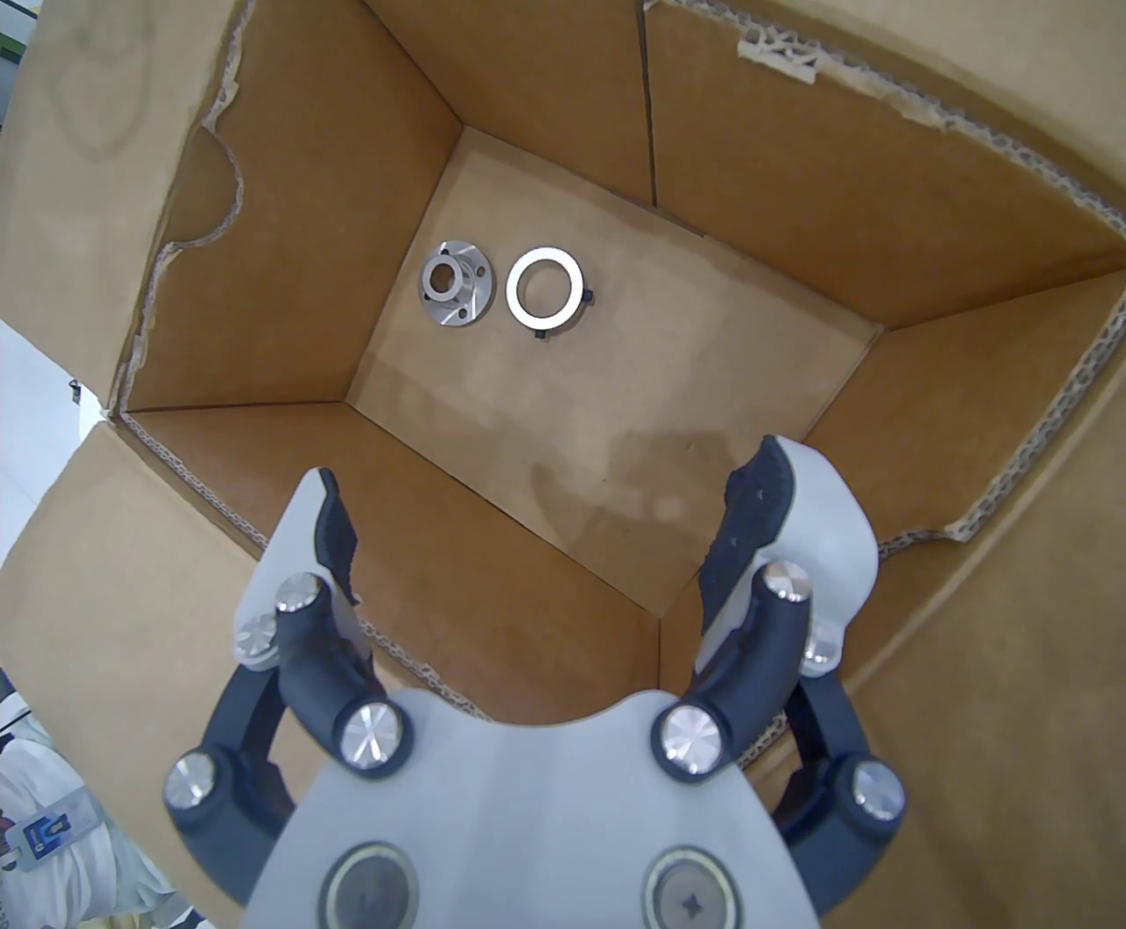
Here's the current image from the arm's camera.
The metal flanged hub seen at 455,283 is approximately 49 millimeters in width.
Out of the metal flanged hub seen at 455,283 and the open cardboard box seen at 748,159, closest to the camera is the open cardboard box.
